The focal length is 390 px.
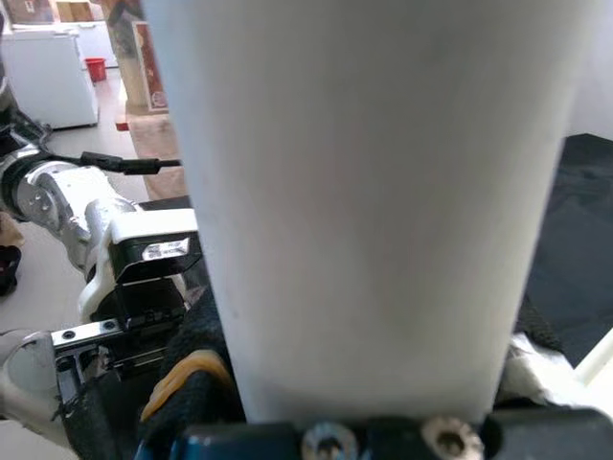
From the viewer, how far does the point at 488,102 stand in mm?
46

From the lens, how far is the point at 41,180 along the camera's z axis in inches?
12.14

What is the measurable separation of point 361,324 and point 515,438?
0.027m

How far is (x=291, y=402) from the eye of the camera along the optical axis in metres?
0.071

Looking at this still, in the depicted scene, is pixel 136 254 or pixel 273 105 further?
pixel 136 254

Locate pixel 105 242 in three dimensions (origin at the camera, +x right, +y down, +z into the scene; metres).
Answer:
(-0.095, 0.008, 0.182)

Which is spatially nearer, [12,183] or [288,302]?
[288,302]

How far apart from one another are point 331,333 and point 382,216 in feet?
0.072

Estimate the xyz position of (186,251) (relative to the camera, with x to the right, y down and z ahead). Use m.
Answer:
(-0.056, 0.012, 0.179)

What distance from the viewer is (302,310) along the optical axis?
61 mm

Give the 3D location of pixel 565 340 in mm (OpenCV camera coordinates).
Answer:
(255, 114, 381)

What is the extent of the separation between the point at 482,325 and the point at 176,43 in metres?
0.063

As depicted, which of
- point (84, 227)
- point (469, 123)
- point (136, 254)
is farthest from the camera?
point (84, 227)

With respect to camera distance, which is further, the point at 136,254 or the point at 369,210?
the point at 136,254

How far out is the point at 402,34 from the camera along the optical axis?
42 millimetres

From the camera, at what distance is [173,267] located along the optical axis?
0.183 metres

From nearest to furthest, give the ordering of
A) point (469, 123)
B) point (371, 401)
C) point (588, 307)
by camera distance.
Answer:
point (469, 123)
point (371, 401)
point (588, 307)

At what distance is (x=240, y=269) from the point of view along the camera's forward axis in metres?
0.063

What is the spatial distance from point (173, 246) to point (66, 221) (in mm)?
158

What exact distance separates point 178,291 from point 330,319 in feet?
0.573

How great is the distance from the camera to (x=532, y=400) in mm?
72

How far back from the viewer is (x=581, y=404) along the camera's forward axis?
0.230 feet

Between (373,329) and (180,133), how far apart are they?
0.043m
